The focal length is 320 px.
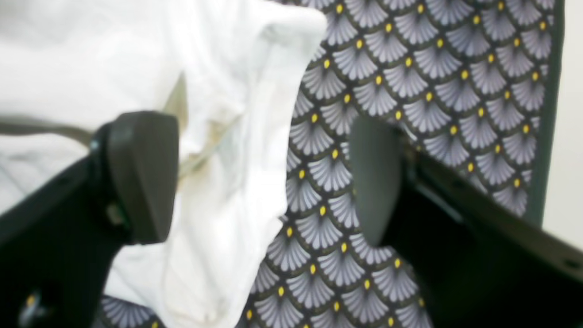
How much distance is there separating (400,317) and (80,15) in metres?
0.290

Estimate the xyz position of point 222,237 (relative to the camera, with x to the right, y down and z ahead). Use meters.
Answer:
(-0.045, 0.048, 0.203)

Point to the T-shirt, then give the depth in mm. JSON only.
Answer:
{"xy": [216, 123], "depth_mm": 198}

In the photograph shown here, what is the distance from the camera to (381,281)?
0.226m

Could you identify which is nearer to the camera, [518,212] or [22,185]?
[22,185]

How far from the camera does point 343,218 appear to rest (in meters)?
0.223

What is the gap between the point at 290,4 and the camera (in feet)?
0.720

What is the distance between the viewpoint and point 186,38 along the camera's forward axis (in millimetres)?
194

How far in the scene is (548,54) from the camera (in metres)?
0.252

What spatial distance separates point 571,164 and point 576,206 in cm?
3.3

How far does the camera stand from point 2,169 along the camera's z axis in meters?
0.178

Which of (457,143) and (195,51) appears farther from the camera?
(457,143)

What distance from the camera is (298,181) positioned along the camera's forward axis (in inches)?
8.62

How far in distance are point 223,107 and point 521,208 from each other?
22.8 cm

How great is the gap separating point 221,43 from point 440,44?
0.516 feet

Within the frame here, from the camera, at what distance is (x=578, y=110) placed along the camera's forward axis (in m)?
0.258

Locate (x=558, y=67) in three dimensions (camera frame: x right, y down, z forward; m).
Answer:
(0.201, -0.073, 0.254)
